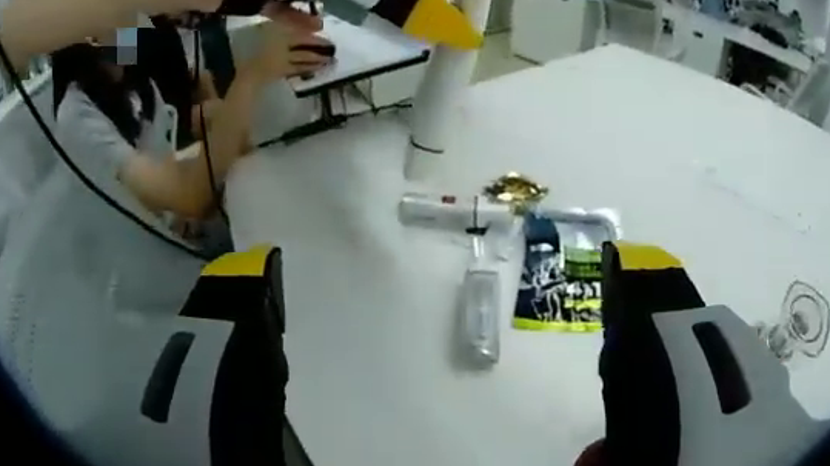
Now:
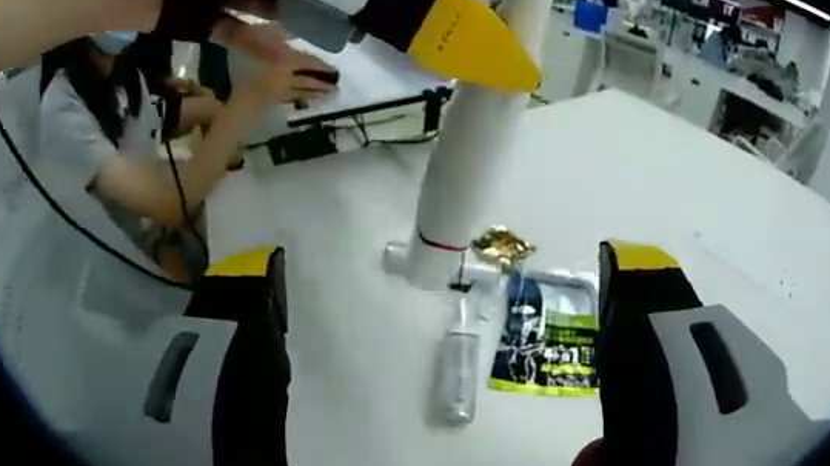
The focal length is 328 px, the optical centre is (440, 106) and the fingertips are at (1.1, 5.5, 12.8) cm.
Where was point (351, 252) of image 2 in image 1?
[367, 208]
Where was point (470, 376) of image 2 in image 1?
[491, 312]
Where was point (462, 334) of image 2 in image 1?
[481, 272]
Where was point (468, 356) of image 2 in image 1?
[489, 292]
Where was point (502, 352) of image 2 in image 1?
[524, 291]
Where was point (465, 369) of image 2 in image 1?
[486, 306]
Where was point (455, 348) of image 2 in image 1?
[474, 287]
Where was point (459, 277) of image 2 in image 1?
[474, 221]
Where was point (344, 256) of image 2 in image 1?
[360, 212]
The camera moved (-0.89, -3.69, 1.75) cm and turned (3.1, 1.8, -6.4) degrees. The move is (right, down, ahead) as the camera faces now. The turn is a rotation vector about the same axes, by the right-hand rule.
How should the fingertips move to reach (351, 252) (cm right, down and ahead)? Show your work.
Match in image 1: (367, 208)
Lens distortion: too large to triangulate
Depth ≈ 33.8 cm
Right of the camera ≈ -10.1 cm
Down from the camera ≈ 16.7 cm
Offset = (right, down, depth) - fingertips = (-10.1, 16.7, 33.8) - (1.1, 5.5, 12.8) = (-11.2, 11.2, 21.0) cm
Would the fingertips close on that exact spot? no
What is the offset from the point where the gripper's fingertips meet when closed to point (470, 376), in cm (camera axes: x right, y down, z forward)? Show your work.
Match in image 1: (491, 312)
Lens distortion: too large to triangulate
Depth ≈ 19.2 cm
Right of the camera ≈ 2.4 cm
Down from the camera ≈ 21.2 cm
Offset = (right, down, depth) - fingertips = (2.4, 21.2, 19.2) - (1.1, 5.5, 12.8) = (1.3, 15.7, 6.4) cm
Would the fingertips close on that exact spot? no
